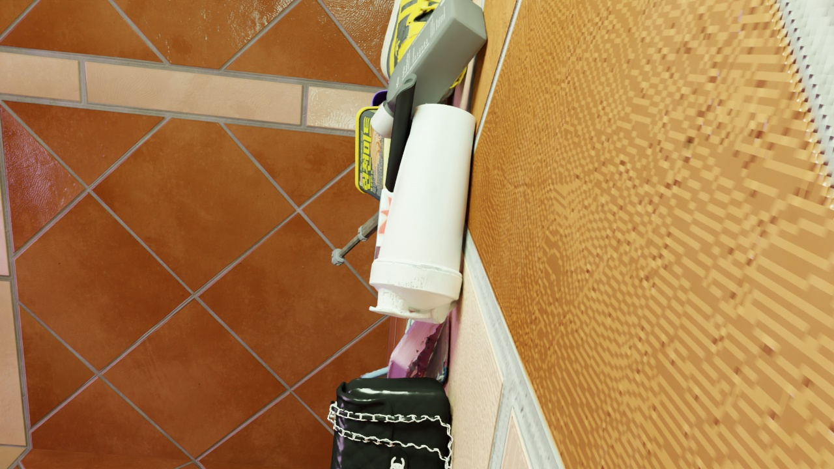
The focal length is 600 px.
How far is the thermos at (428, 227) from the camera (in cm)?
62.7
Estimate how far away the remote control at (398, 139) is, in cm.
65.7
